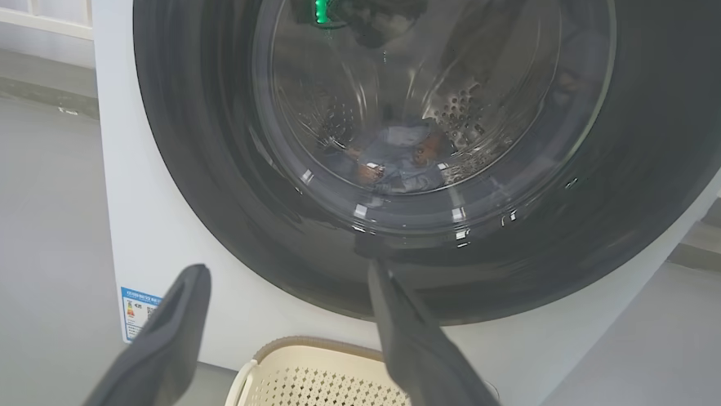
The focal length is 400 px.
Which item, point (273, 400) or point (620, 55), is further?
point (273, 400)

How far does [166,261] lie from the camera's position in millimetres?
461

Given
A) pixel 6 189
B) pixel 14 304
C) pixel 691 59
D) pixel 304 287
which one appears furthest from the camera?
pixel 6 189

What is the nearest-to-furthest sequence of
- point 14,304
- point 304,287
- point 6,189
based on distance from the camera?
point 304,287 → point 14,304 → point 6,189

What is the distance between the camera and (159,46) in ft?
1.038

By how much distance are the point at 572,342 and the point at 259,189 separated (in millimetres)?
410

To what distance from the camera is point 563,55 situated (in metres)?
0.347

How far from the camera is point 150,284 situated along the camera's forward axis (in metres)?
0.480

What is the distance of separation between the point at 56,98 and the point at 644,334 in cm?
170.7

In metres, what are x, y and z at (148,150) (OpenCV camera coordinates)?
(-0.220, -0.055, 0.394)

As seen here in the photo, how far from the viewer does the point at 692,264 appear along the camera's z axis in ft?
4.542

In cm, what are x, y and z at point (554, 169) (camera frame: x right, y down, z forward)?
(17.4, -2.9, 38.6)

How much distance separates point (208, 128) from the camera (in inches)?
14.14

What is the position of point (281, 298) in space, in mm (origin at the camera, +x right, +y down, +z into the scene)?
(-96, 120, 480)

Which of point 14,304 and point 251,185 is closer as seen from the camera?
point 251,185

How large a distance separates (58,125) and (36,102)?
0.170 meters

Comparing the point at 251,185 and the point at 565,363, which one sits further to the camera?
the point at 565,363

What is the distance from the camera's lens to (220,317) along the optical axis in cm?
50.0

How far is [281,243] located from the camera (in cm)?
40.2

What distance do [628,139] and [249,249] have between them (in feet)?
1.139

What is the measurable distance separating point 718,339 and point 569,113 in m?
1.061

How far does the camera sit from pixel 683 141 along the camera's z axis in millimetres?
334

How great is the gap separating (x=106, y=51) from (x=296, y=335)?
1.279 ft
